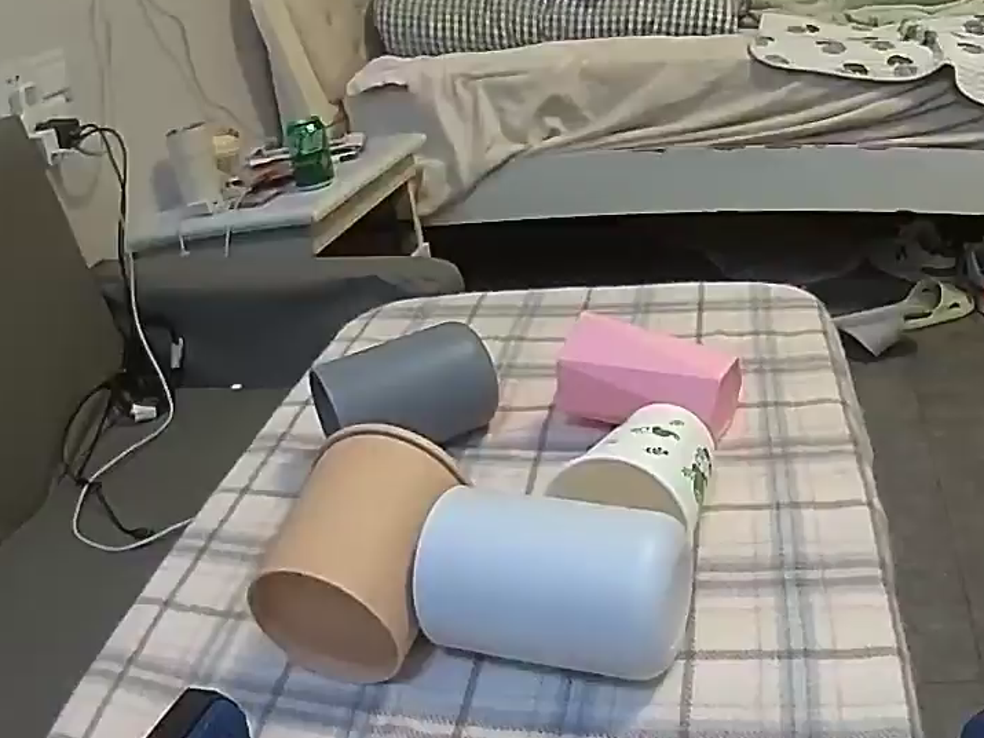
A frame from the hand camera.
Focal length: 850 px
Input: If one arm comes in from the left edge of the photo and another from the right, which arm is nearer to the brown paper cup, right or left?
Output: left
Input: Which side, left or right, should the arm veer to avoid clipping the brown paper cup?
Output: right
